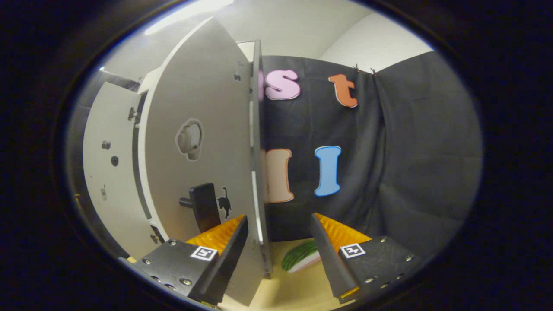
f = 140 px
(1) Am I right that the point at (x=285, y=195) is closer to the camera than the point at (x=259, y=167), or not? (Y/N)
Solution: N
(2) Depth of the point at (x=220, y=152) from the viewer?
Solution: Looks like 20.9 centimeters.
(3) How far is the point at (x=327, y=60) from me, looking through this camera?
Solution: Estimated at 137.6 centimeters.
